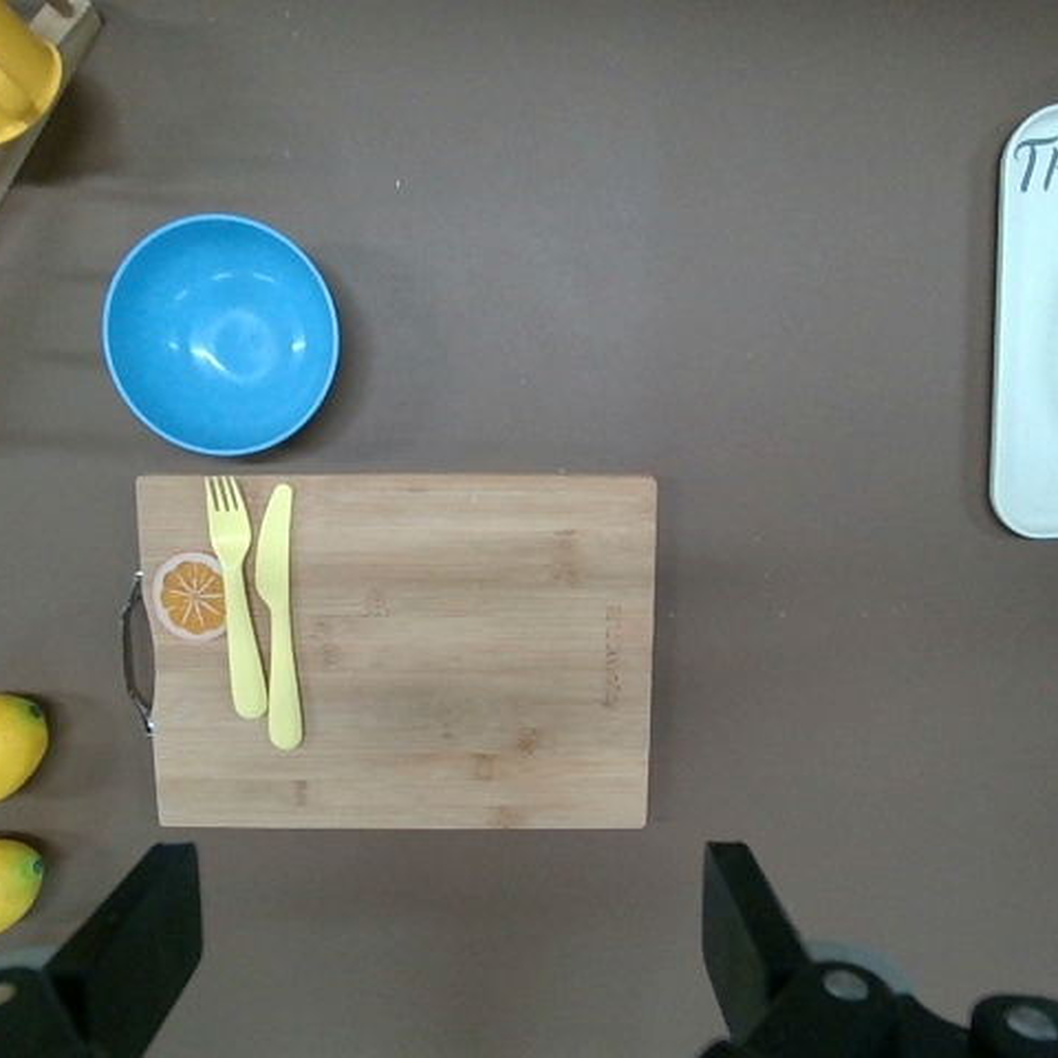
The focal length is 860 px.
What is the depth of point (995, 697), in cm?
57.4
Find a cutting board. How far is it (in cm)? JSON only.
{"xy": [472, 611], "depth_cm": 55.0}
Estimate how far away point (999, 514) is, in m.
0.550
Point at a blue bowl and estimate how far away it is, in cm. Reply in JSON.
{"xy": [219, 309], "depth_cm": 51.3}
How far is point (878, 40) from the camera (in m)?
0.510
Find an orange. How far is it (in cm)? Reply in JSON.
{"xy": [188, 594], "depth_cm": 54.3}
